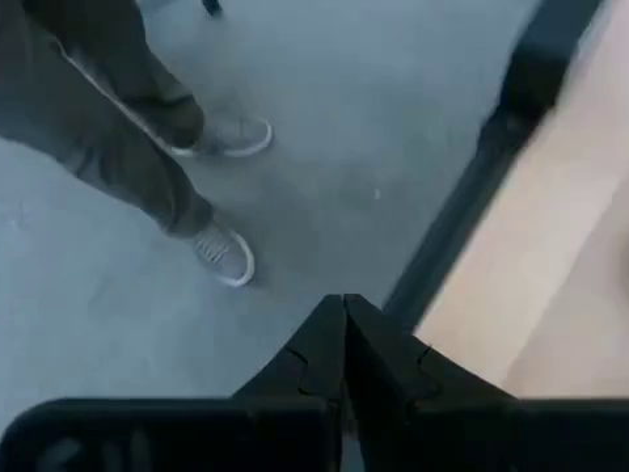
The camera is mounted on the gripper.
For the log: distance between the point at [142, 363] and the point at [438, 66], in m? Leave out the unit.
1.154
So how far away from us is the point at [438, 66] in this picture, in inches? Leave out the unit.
44.8
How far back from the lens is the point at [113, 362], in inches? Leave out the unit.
47.0
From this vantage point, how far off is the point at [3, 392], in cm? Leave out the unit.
126.1
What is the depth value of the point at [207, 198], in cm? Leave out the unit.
122.2
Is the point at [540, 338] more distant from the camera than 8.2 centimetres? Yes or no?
yes
